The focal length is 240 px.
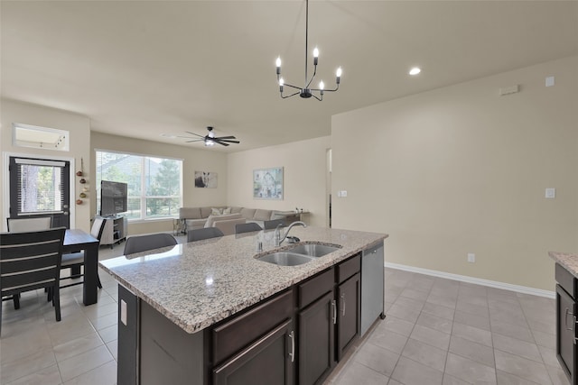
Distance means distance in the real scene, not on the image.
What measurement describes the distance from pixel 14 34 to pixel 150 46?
3.94 ft

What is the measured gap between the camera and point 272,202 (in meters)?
7.59

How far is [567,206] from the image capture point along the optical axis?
8.95 feet

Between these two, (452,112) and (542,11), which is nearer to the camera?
(542,11)

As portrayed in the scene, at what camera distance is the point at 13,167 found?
3971mm

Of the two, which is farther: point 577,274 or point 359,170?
point 359,170

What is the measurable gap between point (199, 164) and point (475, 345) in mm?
7931

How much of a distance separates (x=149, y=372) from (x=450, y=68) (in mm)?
4037

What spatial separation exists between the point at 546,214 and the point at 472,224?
726 mm

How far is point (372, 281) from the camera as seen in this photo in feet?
7.07

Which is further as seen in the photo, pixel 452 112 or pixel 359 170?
pixel 359 170

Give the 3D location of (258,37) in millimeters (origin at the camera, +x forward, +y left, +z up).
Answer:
(2330, 299, 1535)

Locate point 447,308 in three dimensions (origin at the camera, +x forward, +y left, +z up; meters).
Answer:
(2.61, -1.75, -1.29)

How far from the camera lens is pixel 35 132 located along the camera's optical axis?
15.2 ft

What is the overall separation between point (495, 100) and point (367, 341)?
340 cm

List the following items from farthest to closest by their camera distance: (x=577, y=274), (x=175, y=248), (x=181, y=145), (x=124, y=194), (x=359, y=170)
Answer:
(x=181, y=145) → (x=124, y=194) → (x=359, y=170) → (x=175, y=248) → (x=577, y=274)

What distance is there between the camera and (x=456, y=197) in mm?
3383

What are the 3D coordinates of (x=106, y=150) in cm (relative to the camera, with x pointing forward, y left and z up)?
(604, 468, 109)

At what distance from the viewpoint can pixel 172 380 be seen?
3.25 feet

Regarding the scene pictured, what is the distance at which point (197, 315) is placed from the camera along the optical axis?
0.84m

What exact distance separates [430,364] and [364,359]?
0.48 meters

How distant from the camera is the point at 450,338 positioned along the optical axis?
2084 mm

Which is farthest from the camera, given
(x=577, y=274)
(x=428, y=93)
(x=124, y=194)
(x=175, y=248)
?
(x=124, y=194)
